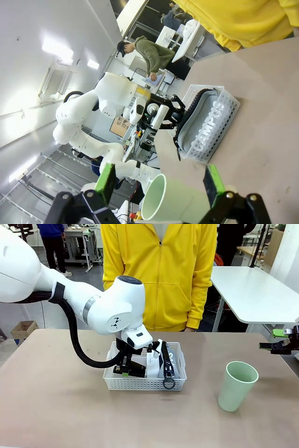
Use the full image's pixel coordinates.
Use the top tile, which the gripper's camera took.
how about the pouch at x=208, y=122, is it farther than 28 centimetres from the camera

yes

What's the depth of the basket at x=224, y=117 in this frame?

approximately 41.3 centimetres

Find the real distance, not the image one, between the basket at x=224, y=117 and the cup at x=175, y=203.

approximately 27.0 centimetres

Measure how much further back the spot at pixel x=191, y=173 is relative to the spot at pixel x=290, y=138.

approximately 27.1 centimetres

Between the spot at pixel x=157, y=123 and the cup at x=175, y=203, which is further from where the shot was taken?

the spot at pixel x=157, y=123

Taking 53 centimetres as the threshold, is the spot at pixel x=223, y=123 beyond it from the camera?

no

Could you check which is nearer to the camera, the spot at pixel x=272, y=141 or the spot at pixel x=71, y=8?

the spot at pixel x=272, y=141

